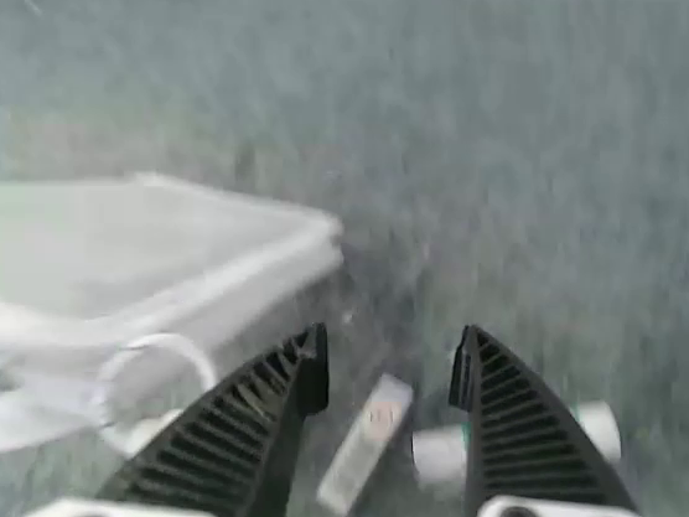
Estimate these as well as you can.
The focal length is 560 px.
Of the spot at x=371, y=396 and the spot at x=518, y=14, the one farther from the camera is the spot at x=518, y=14.
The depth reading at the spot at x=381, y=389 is 25.5 centimetres.
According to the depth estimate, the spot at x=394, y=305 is 29.5 centimetres from the camera.
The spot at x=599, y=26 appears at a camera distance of 38.5 centimetres.
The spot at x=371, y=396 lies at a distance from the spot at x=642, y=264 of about 15.3 centimetres.
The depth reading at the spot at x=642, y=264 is 27.9 centimetres.
